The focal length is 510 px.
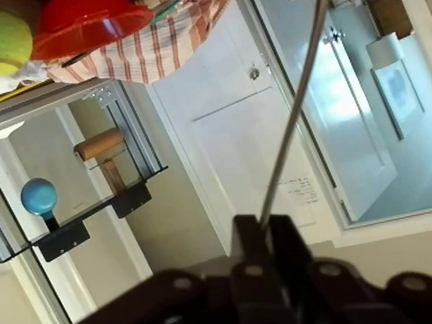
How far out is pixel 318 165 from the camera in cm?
328.3

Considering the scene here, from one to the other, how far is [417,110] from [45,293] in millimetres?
2992

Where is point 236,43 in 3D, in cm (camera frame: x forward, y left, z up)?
(318.7, -11.8, 72.5)

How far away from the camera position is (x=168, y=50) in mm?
830

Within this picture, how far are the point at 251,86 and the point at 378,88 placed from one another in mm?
1148

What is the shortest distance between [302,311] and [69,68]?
800 millimetres

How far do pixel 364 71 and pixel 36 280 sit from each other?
2714mm

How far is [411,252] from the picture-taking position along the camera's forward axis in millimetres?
3101

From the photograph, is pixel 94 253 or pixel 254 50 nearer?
pixel 94 253

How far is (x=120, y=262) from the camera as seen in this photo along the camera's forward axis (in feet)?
9.679

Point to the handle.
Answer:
[298,94]

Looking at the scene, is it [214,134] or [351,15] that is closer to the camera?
[214,134]

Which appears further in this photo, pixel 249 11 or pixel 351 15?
pixel 351 15

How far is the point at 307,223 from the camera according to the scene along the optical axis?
3.357 meters

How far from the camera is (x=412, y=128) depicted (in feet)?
12.831

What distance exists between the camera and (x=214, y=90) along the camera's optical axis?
11.100 ft

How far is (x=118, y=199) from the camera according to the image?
1082 mm

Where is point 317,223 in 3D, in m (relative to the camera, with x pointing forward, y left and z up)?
(3.321, -0.644, -0.401)
